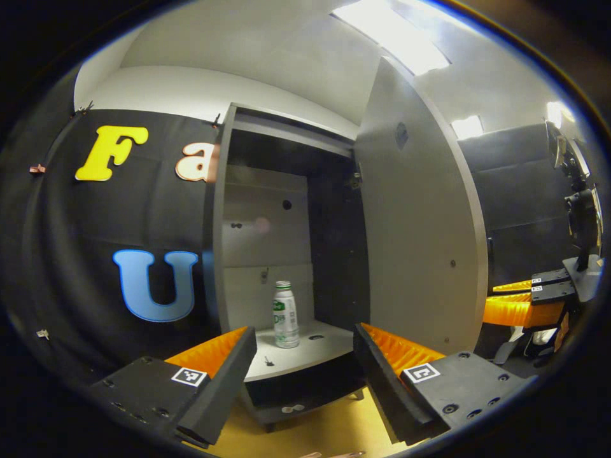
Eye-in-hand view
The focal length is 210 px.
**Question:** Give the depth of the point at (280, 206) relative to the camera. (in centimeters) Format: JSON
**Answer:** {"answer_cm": 69.6}

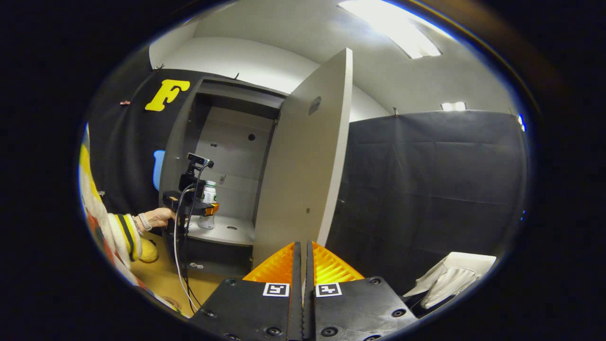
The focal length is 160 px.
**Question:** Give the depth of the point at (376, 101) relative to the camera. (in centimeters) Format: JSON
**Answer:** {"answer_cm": 193.4}

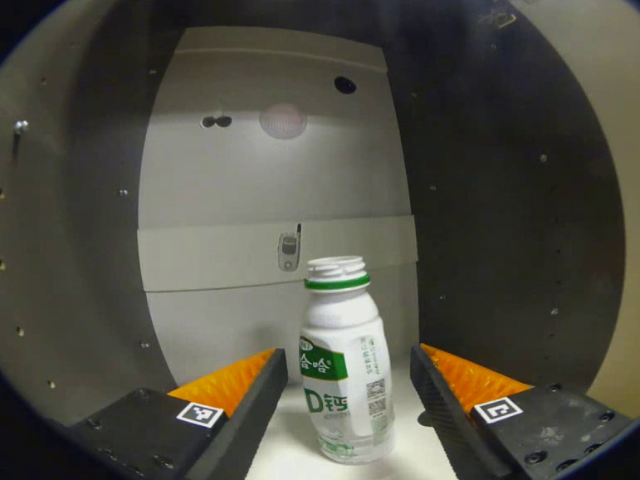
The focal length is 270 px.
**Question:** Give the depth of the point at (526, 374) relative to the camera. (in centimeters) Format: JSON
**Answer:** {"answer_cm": 18.8}

